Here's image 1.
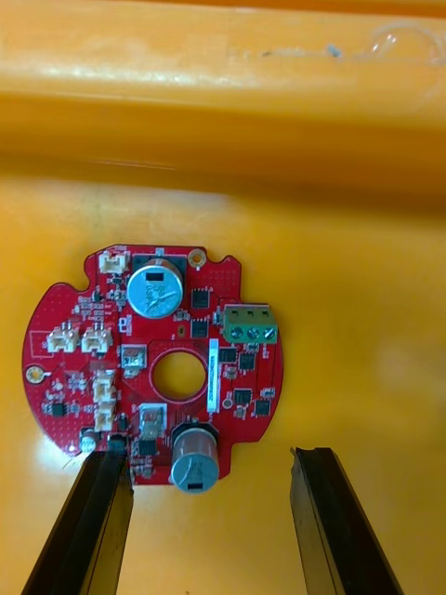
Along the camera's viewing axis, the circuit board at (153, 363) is 5.2 inches out.
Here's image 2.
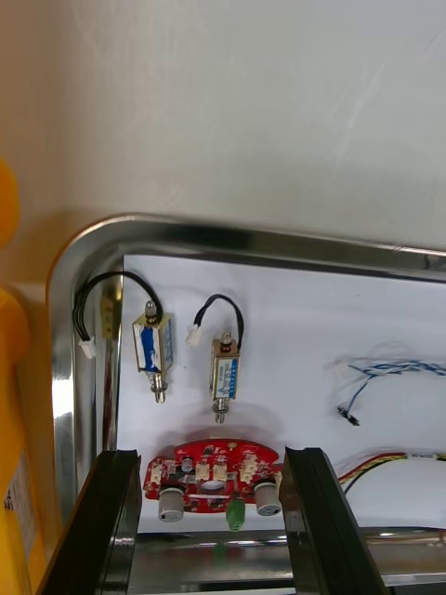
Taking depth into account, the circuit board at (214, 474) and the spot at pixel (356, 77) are 9.0 inches apart.
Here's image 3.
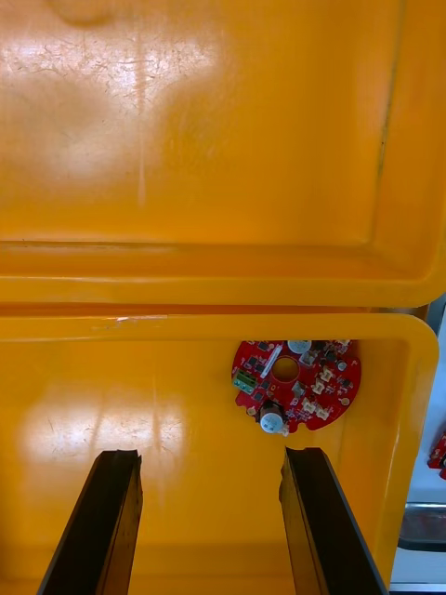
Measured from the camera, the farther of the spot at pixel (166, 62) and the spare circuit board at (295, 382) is the spare circuit board at (295, 382).
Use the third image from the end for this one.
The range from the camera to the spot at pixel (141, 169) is 4.8 inches.
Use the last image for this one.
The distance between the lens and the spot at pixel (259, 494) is 12.1 inches.
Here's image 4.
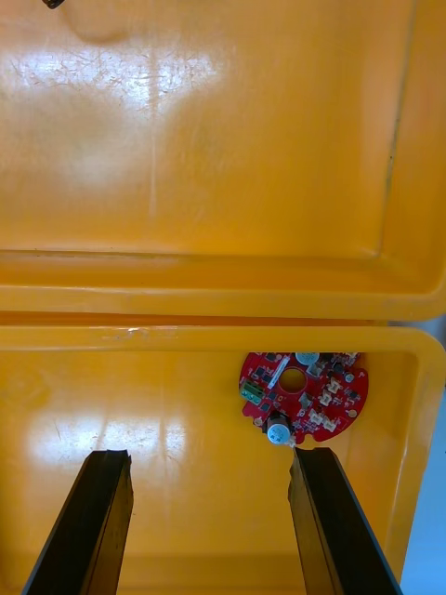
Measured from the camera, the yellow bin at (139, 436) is 11.3 inches away.
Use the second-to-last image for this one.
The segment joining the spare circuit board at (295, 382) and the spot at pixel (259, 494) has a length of 4.6 inches.
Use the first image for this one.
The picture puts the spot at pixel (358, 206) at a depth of 4.7 inches.
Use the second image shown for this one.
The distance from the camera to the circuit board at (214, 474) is 8.9 inches.
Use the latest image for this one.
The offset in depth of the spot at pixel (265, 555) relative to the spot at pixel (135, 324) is 5.2 inches.
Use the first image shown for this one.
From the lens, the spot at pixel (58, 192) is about 5.0 inches away.
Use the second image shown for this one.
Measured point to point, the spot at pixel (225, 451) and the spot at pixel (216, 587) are 4.5 inches apart.
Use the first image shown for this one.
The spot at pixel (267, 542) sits 6.0 inches from the camera.
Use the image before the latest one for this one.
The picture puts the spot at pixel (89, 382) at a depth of 10.7 inches.
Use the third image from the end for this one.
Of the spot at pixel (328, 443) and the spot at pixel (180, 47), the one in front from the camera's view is the spot at pixel (180, 47).
